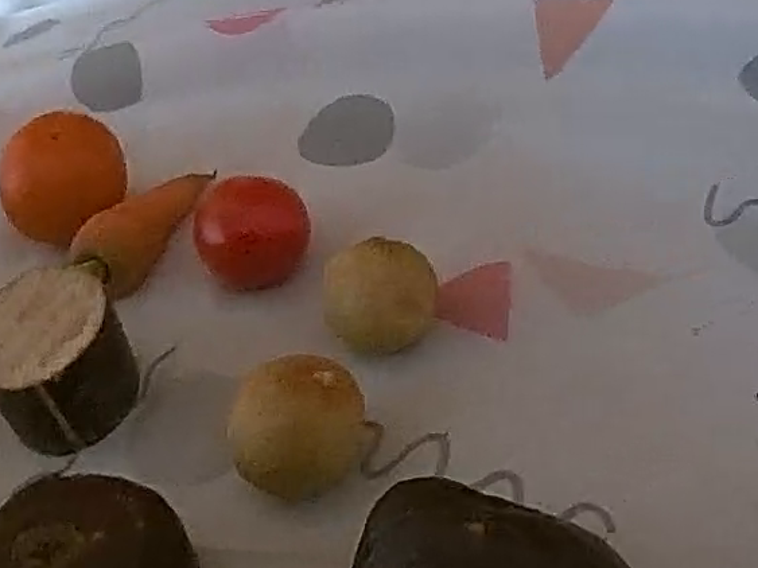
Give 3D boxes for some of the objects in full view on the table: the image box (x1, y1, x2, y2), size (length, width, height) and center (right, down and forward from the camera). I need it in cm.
1. small beige potato: [226, 354, 366, 502]; [2.6, 2.1, 1.7]; [-1.5, 2.8, 15.4] cm

